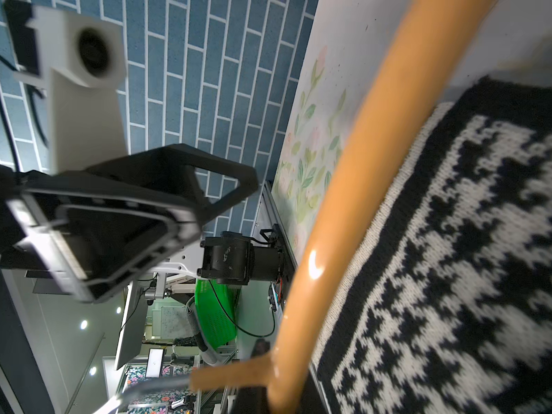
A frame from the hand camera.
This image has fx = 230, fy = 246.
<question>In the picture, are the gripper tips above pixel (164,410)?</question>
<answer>yes</answer>
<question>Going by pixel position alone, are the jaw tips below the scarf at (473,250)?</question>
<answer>yes</answer>
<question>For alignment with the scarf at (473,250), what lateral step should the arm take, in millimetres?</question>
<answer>106 mm to the right</answer>
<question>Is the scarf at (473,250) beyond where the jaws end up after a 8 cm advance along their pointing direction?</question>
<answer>no</answer>
